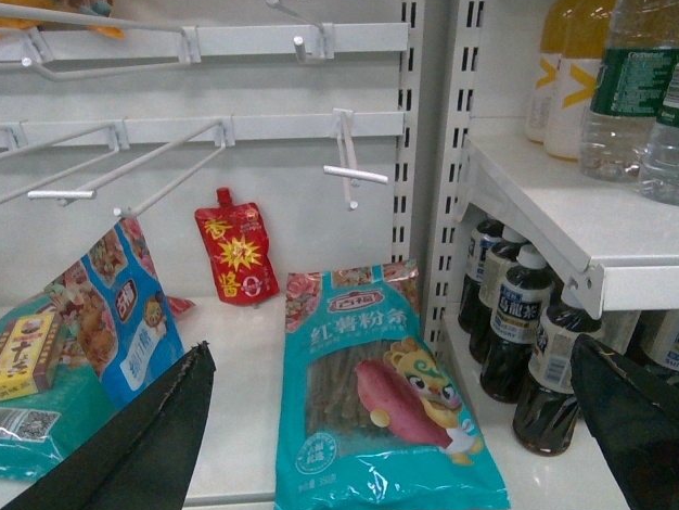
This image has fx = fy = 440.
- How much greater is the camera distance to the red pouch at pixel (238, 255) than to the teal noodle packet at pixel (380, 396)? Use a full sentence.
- The extra depth of the red pouch at pixel (238, 255) over the teal noodle packet at pixel (380, 396) is 20.5 centimeters.
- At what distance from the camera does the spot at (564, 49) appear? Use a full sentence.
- The spot at (564, 49) appears at a camera distance of 44.7 centimeters.
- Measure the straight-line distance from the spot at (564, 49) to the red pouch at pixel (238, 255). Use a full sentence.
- As the crow flies, the spot at (564, 49) to the red pouch at pixel (238, 255) is 47.9 centimeters.
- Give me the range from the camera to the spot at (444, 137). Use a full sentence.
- Looking through the camera, the spot at (444, 137) is about 59.7 centimeters away.
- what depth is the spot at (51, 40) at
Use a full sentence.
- From the look of it, the spot at (51, 40) is 48.6 centimeters from the camera.
